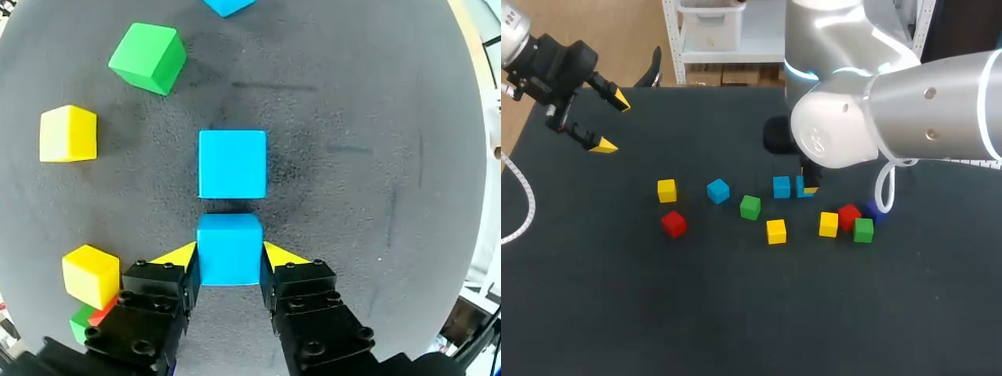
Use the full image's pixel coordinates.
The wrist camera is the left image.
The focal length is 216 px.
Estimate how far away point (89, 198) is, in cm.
12.0
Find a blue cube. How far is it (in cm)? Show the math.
Pixel: (229, 249)
Endpoints: (197, 249), (262, 249)
Size in the image = 262 − 197 = 65 px
Real size ≈ 2.9 cm
Depth = focal length × real size / size in the image = 216 × 2.9 / 65 = 9.6 cm
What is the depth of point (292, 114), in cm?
12.2
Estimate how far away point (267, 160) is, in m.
0.12
